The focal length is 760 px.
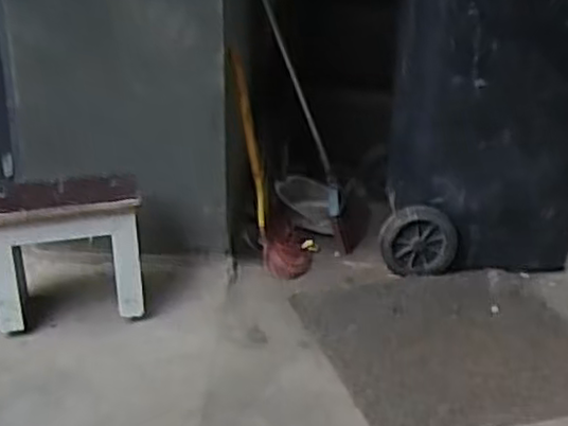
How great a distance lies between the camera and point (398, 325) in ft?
5.07

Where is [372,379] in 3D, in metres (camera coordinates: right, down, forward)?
(0.161, 0.303, 1.379)

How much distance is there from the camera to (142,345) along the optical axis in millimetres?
1427

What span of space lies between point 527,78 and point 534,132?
0.12 m

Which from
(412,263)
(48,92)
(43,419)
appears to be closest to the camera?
(43,419)

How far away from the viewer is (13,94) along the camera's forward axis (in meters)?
1.59

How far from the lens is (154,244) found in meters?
1.68

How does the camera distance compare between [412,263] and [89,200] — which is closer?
[89,200]

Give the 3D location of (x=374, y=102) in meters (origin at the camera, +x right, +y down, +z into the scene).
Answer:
(0.280, -0.342, 2.348)

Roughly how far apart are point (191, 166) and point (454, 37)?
612 millimetres

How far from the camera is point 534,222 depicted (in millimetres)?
1735

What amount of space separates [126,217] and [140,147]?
0.784 ft

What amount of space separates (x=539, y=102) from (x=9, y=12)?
3.651 feet

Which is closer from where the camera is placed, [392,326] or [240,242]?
[392,326]

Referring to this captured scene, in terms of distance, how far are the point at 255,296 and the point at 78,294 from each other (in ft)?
1.20

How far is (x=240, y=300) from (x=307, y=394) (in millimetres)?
309

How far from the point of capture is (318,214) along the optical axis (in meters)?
1.90

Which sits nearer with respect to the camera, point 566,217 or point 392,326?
point 392,326

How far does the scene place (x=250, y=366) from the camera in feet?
4.55

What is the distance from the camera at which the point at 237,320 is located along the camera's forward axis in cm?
151.6

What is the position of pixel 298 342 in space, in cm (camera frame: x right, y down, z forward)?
(2.8, 25.1, 146.3)

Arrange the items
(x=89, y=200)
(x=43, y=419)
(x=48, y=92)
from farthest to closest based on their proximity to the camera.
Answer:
(x=48, y=92), (x=89, y=200), (x=43, y=419)

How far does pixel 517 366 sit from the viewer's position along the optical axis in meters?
1.39
